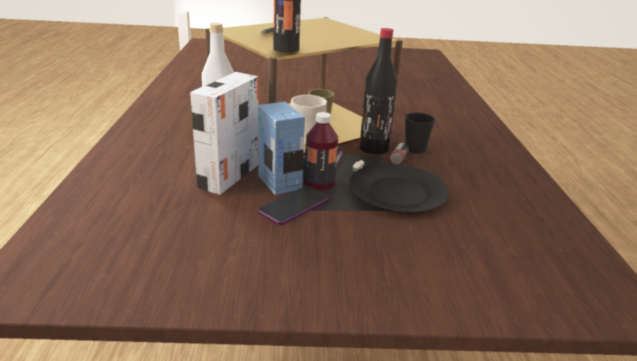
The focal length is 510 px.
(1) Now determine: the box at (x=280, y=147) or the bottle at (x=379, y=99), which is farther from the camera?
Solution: The bottle
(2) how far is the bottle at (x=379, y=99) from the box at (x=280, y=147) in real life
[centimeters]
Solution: 31 cm
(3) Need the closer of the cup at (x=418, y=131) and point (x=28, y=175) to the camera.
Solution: The cup at (x=418, y=131)
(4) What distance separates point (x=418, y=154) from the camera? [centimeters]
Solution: 129 cm
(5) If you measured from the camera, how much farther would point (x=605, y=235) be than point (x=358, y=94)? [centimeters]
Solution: 57 cm
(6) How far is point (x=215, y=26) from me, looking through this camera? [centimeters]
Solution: 112 cm
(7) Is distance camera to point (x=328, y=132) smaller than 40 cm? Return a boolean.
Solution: False
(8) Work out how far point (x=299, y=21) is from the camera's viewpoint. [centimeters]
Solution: 112 cm
